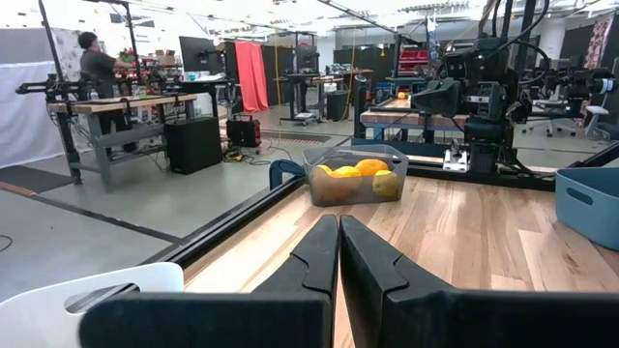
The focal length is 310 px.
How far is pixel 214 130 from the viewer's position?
12.684 feet

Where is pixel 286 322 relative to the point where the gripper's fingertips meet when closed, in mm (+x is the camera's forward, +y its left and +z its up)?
(-74, 13, 3)

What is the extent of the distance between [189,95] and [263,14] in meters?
2.540

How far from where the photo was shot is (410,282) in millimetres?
61

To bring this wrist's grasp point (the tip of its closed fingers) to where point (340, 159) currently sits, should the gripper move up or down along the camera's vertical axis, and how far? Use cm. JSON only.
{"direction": "up", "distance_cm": 5.8}

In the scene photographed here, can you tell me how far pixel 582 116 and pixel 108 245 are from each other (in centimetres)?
292.2

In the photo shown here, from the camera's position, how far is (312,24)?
536.4 centimetres

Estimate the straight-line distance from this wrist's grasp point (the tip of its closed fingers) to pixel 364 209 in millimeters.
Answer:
481

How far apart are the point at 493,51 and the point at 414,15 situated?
5317 millimetres

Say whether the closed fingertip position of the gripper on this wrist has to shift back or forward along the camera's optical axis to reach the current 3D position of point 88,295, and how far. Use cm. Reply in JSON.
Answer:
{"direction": "forward", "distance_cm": 15.9}

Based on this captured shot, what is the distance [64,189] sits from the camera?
3.250 m

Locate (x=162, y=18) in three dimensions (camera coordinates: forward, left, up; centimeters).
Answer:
(483.5, 231.3, 245.8)

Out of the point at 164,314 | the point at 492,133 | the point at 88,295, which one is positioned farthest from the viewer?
the point at 492,133

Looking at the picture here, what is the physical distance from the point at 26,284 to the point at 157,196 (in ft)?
4.306

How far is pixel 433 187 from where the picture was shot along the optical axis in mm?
670

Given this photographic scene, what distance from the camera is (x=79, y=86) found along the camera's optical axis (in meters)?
3.201

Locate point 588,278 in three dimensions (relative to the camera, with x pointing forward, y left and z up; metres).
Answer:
(0.372, -0.332, -0.123)

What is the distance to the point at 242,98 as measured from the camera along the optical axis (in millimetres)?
5231

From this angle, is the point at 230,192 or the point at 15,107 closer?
the point at 230,192

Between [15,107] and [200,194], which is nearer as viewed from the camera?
[200,194]

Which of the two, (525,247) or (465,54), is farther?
(465,54)

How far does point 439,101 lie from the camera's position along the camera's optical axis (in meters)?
0.537

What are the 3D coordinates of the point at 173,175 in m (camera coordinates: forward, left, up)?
(3.619, 1.597, 0.014)

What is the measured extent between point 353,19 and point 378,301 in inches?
230.93

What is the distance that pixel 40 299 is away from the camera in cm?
25.1

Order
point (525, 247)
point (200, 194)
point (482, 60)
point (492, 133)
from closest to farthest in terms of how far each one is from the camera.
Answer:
point (525, 247) < point (482, 60) < point (492, 133) < point (200, 194)

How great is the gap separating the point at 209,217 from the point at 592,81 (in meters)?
2.485
